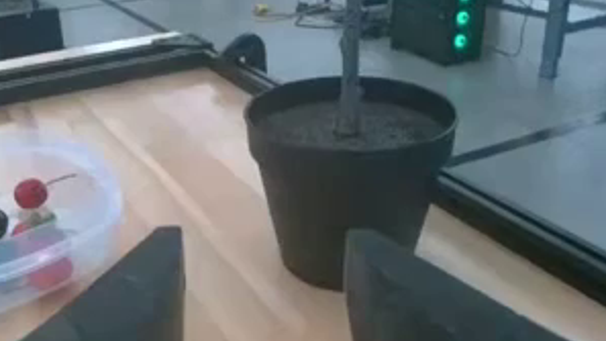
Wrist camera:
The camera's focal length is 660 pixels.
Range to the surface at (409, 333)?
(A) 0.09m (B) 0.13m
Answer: A
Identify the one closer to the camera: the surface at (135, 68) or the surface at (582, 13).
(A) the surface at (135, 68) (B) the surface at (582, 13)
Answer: A
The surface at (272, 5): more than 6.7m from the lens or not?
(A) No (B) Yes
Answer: A
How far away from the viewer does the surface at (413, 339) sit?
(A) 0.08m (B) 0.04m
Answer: A
